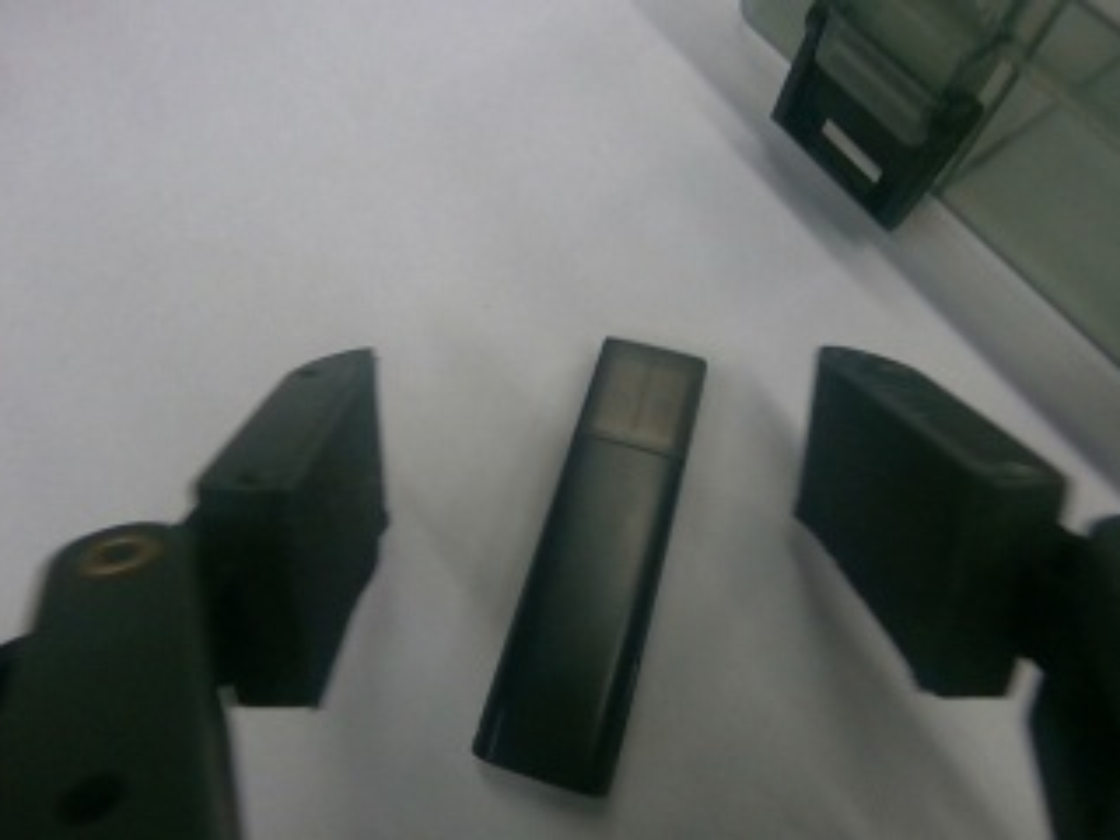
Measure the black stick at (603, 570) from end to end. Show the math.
Physical span ≈ 6.0 cm
Edge pixels: (536, 780), (674, 350)
Apparent span = sqrt((674 - 536)^2 + (780 - 350)^2) = 452 px
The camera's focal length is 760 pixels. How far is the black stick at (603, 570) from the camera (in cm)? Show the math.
Depth = focal length * physical span / apparent span = 760 * 6.0 / 452 = 10.1 cm
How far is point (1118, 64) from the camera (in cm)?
8.1
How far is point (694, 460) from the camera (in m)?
0.113
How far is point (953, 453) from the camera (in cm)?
6.9
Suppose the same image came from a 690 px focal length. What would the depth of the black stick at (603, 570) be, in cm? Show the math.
Depth = focal length * physical span / apparent span = 690 * 6.0 / 452 = 9.2 cm
